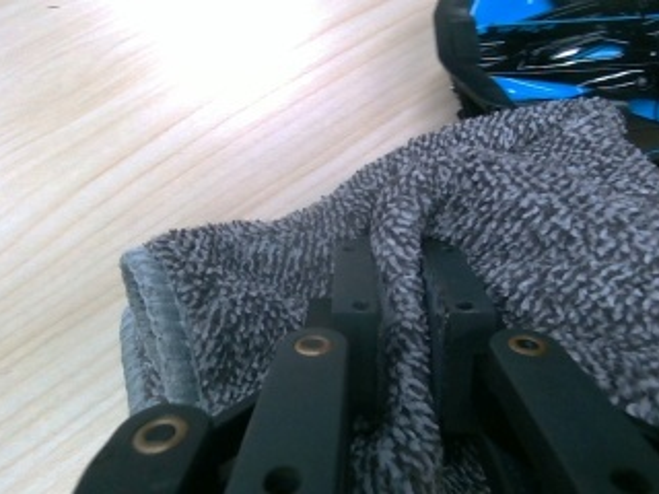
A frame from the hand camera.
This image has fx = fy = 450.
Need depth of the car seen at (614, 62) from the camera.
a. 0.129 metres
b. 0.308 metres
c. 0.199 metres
a
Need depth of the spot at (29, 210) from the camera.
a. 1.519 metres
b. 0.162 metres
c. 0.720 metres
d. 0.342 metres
b
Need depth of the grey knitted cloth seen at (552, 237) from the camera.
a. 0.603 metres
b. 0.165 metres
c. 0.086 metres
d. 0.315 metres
c
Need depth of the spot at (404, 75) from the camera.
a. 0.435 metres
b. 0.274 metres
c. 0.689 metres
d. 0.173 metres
d
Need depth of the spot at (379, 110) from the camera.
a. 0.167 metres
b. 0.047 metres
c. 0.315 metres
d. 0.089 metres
a
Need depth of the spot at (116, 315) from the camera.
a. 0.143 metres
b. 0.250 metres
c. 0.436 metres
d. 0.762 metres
a
